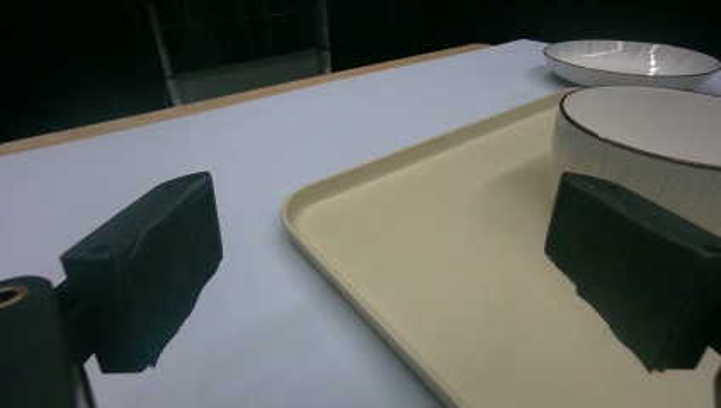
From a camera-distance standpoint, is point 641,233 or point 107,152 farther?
point 107,152

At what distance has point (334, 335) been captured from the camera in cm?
16.5

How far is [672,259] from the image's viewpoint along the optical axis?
6.3 cm

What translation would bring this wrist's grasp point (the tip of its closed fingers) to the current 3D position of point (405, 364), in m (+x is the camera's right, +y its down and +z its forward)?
(0.014, 0.071, 0.045)

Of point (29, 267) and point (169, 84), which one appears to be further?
point (169, 84)

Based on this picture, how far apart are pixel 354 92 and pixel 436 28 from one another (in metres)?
1.48

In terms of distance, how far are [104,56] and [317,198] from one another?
1.61 m

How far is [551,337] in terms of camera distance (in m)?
0.16

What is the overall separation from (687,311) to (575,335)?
0.378 ft

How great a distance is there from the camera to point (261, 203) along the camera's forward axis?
0.839 feet

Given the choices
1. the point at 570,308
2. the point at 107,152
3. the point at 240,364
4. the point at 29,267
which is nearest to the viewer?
the point at 240,364

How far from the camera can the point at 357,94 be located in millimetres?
447

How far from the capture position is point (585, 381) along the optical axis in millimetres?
145

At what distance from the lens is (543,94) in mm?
437

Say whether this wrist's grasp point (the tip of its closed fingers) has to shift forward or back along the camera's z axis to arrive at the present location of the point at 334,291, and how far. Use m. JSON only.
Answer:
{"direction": "forward", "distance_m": 0.080}

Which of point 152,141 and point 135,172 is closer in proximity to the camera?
point 135,172

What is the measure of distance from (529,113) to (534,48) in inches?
13.43

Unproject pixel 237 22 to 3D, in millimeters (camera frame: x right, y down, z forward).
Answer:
(-555, -816, 1650)

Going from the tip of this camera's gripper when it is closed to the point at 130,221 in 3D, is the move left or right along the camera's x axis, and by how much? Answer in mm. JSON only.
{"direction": "left", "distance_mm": 48}

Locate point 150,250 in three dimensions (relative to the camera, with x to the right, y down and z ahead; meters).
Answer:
(-0.038, 0.008, 0.066)

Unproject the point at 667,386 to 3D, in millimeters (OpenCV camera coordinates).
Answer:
(119, 71, 143)

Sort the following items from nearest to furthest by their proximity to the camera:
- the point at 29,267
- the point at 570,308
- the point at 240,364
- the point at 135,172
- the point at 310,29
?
the point at 240,364, the point at 570,308, the point at 29,267, the point at 135,172, the point at 310,29

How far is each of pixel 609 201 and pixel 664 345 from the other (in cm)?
2.8

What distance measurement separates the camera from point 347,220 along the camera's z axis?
0.23 meters

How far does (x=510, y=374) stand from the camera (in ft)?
0.49

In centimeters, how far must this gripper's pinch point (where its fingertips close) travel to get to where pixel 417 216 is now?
13.4

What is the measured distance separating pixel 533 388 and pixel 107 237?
152 mm
